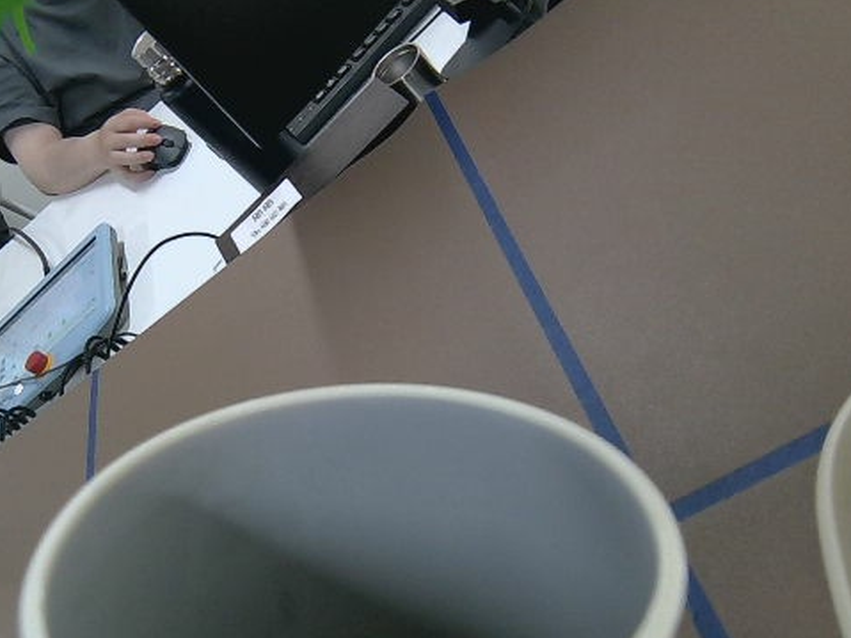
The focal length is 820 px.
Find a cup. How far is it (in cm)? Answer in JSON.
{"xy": [304, 569], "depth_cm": 14.0}
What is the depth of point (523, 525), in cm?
12.8
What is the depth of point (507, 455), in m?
0.12
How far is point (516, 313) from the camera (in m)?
0.49
